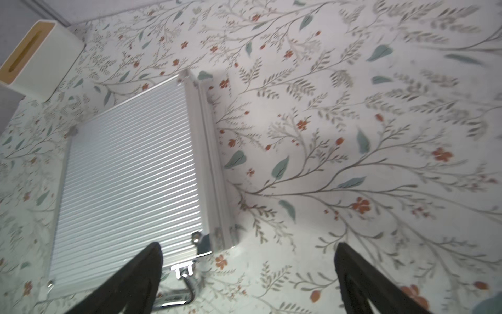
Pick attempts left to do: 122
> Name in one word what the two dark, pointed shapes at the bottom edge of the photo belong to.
Gripper
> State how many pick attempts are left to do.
There are 122 pick attempts left to do.
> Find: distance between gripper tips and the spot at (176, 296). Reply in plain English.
About 174 mm from the spot at (176, 296).
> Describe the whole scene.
A white ribbed, rectangular object lies on the left side of a pale surface patterned with leaves and small flowers. A white, block-like item with a tan top sits in the upper left corner. Two black gripper fingers reach in from the bottom edge, near a dark, shiny piece by the ribbed object.
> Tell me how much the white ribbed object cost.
I can't tell its price from the photo.
